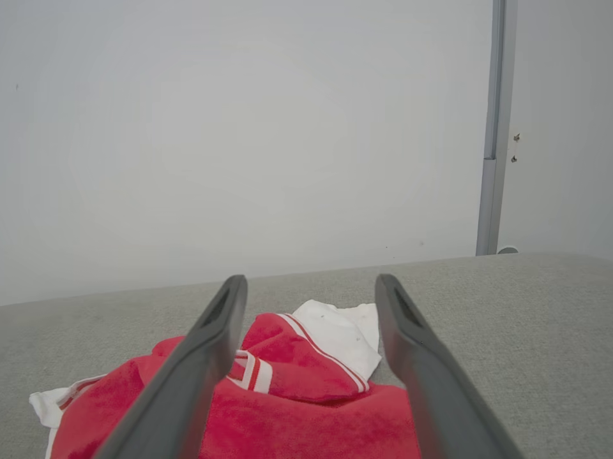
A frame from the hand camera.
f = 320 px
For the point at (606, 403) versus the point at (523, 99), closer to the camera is the point at (606, 403).
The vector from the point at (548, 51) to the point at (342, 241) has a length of 473mm.
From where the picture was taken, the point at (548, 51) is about 515mm away.
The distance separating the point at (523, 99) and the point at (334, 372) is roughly 584mm.
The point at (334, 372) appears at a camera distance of 223mm.
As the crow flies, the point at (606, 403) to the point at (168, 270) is 633mm.
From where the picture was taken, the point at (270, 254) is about 601mm away.
